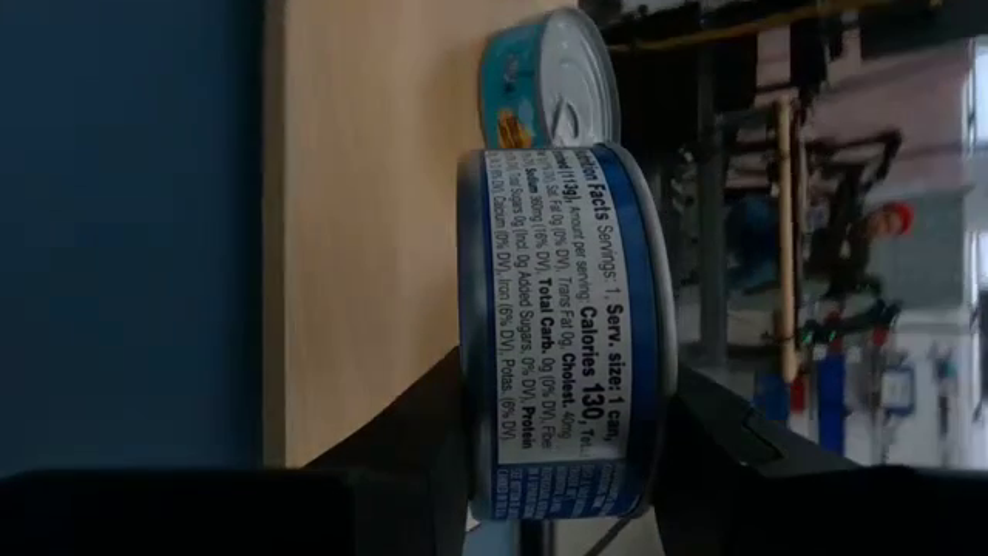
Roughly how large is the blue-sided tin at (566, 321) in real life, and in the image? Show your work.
True size ≈ 6.8 cm
Opposite edges: (557, 148), (577, 516)
Apparent size = sqrt((577 - 557)^2 + (516 - 148)^2) = 369 px
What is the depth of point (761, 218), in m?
2.503
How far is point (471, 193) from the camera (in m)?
0.090
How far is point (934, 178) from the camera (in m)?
2.959
